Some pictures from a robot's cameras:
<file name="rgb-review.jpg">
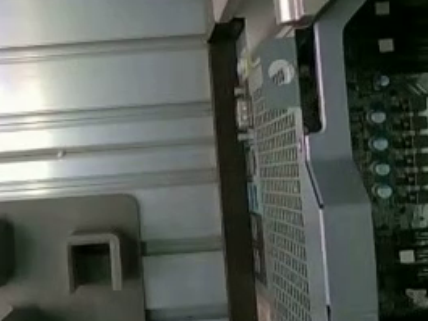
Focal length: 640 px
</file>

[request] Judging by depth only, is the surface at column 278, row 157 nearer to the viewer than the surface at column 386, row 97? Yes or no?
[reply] yes
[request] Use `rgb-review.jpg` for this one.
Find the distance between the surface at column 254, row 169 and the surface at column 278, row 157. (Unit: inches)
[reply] 2.5 inches
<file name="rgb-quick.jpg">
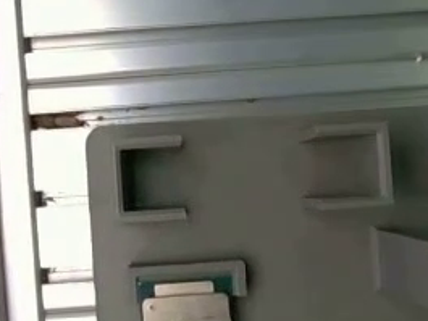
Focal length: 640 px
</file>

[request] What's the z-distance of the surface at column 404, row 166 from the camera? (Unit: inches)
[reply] 13.2 inches
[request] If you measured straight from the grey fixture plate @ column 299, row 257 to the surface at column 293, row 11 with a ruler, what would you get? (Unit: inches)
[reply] 5.0 inches
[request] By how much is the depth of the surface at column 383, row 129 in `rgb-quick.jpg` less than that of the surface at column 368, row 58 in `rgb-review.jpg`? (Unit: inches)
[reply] 2.8 inches
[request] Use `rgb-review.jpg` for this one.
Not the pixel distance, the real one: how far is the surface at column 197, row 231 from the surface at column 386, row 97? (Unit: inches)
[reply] 5.1 inches
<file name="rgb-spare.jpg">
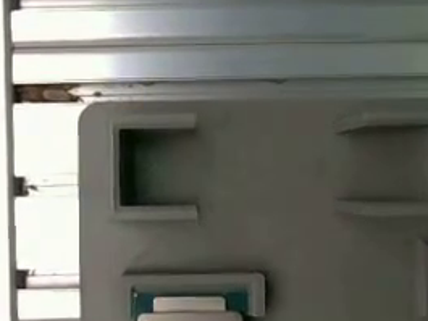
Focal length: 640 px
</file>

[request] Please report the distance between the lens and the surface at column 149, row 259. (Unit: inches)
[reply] 10.5 inches
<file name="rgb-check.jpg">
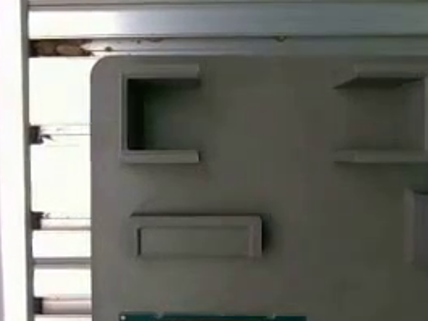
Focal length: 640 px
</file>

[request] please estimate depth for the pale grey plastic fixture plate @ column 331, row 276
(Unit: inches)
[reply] 11.5 inches
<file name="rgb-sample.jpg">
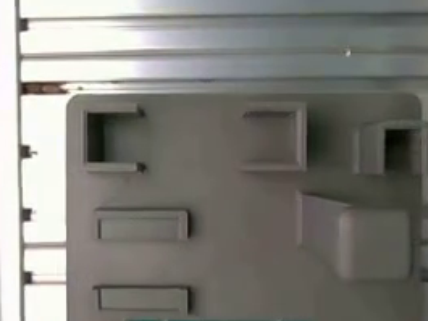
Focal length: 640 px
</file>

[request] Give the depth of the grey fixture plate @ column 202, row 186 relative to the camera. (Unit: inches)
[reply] 15.4 inches
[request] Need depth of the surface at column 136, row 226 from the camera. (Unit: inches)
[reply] 15.0 inches
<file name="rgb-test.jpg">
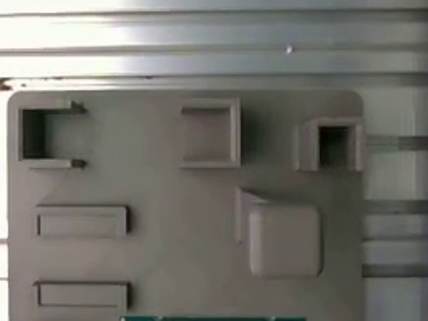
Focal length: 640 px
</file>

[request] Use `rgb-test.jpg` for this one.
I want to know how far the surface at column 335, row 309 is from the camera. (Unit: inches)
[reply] 15.7 inches
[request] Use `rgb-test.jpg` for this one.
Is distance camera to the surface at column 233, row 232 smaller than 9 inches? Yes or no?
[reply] no
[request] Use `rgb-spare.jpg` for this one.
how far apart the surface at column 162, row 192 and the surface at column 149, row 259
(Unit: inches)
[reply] 1.1 inches
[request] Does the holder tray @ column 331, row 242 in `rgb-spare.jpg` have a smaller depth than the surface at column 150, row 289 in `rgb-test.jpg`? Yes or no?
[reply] yes
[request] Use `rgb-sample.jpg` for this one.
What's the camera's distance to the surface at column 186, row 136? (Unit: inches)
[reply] 15.5 inches
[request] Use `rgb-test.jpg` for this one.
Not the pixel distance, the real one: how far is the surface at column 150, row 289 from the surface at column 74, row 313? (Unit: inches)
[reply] 1.9 inches
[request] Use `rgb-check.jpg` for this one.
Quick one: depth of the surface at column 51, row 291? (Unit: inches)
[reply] 11.5 inches
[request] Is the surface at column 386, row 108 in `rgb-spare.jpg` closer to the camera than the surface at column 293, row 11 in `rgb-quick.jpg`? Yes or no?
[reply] yes
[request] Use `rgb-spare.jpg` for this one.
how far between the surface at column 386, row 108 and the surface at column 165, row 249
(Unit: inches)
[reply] 4.4 inches
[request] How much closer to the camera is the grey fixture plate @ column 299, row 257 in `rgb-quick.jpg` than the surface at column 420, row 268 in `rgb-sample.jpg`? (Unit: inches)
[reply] 3.0 inches
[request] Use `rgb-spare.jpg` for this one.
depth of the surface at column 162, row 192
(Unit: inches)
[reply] 10.5 inches
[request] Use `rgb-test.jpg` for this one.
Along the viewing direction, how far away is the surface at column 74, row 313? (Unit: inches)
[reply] 15.1 inches
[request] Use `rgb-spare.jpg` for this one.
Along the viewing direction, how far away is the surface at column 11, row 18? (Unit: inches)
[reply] 10.7 inches
